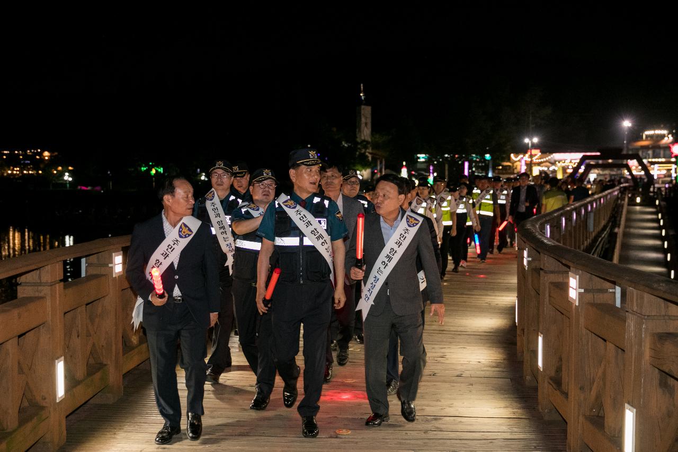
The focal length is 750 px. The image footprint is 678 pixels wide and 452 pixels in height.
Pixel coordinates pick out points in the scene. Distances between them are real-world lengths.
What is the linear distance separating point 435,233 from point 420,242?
103 cm

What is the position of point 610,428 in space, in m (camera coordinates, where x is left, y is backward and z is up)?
(-1.56, -4.29, -1.16)

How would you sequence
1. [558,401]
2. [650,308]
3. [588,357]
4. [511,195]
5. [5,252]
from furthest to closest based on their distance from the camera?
1. [5,252]
2. [511,195]
3. [558,401]
4. [588,357]
5. [650,308]

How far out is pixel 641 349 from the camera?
358 cm

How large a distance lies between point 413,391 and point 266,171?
2.44 metres

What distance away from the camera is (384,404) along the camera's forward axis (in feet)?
18.9

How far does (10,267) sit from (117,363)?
2.25 metres

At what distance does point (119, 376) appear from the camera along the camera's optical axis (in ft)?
21.4

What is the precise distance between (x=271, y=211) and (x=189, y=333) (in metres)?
1.10

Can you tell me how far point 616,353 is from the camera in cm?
417

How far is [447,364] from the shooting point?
7949 millimetres

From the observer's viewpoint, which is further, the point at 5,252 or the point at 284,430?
the point at 5,252

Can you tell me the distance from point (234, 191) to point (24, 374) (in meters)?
3.27

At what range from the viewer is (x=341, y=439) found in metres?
5.49

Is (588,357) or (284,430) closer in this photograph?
(588,357)

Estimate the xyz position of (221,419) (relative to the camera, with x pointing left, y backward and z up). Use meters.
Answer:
(0.93, -5.95, -1.54)

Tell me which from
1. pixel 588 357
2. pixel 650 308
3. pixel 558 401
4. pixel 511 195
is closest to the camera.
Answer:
pixel 650 308

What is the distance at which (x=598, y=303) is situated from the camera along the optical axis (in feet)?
15.2

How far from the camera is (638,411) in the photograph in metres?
3.57

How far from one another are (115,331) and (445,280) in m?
8.97

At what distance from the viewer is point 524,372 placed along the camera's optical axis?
7.26 m

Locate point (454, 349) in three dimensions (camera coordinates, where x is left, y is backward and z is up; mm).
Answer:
(-1346, -8680, -1435)

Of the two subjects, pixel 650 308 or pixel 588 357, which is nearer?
pixel 650 308
